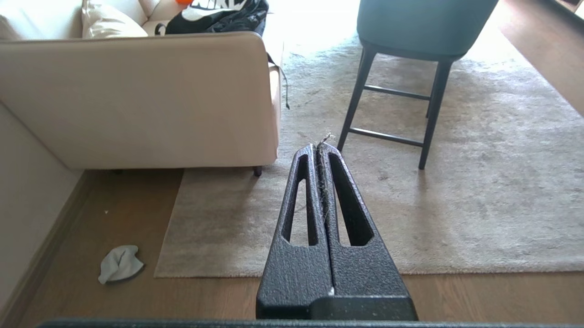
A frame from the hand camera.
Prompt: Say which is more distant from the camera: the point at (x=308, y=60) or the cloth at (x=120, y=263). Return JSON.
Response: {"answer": "point at (x=308, y=60)"}

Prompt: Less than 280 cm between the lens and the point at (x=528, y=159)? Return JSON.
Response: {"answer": true}

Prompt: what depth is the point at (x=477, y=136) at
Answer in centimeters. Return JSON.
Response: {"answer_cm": 141.1}

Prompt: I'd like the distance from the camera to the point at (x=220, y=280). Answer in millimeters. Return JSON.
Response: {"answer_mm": 1025}

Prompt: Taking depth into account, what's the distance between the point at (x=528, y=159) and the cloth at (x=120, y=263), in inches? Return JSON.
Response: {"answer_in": 68.6}

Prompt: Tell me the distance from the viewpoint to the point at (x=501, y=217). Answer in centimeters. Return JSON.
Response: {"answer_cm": 114.2}

